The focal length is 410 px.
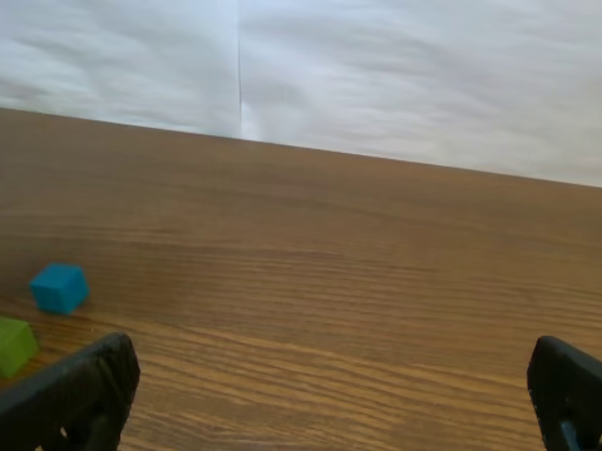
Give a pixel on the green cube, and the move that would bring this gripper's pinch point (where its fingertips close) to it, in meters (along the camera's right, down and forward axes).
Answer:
(1, 345), offset (-0.197, 0.045, 0.174)

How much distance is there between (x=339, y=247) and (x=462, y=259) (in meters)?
0.128

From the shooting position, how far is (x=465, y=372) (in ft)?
0.966

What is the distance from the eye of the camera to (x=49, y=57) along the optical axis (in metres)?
0.654

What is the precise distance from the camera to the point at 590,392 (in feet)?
0.236

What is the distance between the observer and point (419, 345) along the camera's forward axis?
317 mm

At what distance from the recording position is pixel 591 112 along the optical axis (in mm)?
522

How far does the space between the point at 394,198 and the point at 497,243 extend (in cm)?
13.6

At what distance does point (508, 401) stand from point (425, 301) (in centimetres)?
10.7

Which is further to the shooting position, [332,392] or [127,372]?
[332,392]

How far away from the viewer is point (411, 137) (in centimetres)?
59.7

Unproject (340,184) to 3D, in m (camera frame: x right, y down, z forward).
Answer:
(0.053, -0.054, 0.543)

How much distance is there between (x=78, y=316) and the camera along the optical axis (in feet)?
1.096

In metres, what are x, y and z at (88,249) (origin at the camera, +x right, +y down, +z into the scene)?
(-0.203, 0.024, 0.407)

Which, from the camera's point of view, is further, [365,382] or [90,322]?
[90,322]

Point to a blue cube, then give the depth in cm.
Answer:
(59,288), 32.6 cm

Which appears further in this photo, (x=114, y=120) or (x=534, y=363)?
(x=114, y=120)

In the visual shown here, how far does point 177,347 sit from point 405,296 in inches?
7.71

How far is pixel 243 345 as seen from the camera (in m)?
0.314

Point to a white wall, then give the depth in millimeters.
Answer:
(433, 75), 545 millimeters
